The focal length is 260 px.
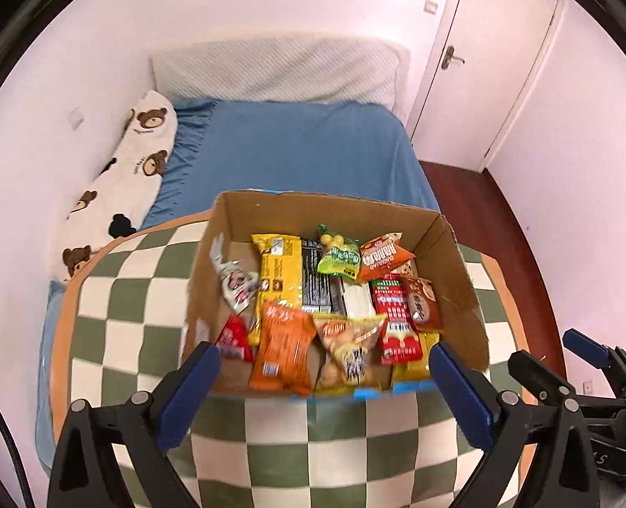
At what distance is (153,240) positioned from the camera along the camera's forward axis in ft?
1.327

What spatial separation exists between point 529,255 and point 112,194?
254.1 centimetres

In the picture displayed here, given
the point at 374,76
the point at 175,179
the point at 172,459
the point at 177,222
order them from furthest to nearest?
the point at 374,76, the point at 175,179, the point at 177,222, the point at 172,459

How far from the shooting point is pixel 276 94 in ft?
4.214

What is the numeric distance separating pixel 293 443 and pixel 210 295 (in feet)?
0.705

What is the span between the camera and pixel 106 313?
0.295 metres

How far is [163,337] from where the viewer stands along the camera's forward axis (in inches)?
11.51

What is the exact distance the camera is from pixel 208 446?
0.238m

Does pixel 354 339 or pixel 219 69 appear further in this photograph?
pixel 219 69

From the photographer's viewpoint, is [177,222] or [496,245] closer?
[177,222]

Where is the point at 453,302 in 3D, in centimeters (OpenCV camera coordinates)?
(19.8, 6.7, 32.0)

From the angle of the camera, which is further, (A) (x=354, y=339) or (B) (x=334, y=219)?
(B) (x=334, y=219)

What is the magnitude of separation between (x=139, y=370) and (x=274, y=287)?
228 mm

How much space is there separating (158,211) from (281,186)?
1.598 feet

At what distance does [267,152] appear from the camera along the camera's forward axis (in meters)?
1.041

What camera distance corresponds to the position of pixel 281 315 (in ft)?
0.993

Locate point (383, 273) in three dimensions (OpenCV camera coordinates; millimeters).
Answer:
(94, 26, 336)

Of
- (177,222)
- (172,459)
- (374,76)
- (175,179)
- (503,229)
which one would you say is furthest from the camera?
(503,229)

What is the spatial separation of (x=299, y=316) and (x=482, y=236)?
171.7 centimetres

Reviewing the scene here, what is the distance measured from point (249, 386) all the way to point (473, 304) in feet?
0.989

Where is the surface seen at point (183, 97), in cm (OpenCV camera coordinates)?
(-78.7, -95.3, 120.2)

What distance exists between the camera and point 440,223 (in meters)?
0.357

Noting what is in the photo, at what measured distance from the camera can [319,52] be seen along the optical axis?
109.6 centimetres
